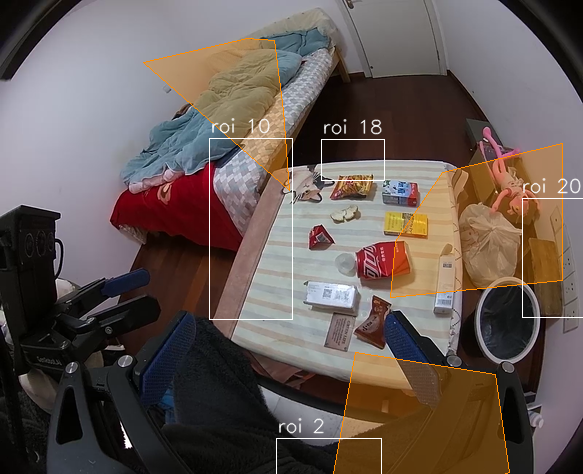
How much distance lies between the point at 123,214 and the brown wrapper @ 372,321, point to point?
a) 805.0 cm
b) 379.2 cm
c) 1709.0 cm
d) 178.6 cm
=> d
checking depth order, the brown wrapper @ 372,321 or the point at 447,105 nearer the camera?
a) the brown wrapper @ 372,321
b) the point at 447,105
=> a
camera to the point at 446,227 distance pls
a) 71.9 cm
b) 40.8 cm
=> b
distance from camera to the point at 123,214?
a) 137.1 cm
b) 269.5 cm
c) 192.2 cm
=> a
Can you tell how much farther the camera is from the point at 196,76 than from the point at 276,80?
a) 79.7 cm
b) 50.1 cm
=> a
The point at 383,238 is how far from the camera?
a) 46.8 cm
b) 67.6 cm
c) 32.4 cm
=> a
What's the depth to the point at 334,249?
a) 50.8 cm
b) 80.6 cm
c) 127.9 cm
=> a
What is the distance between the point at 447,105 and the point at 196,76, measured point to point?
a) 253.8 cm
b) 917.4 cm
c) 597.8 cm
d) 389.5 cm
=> a
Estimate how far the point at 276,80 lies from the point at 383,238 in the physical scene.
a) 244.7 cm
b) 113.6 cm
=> b
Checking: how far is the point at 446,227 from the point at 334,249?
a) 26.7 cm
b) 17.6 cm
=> a
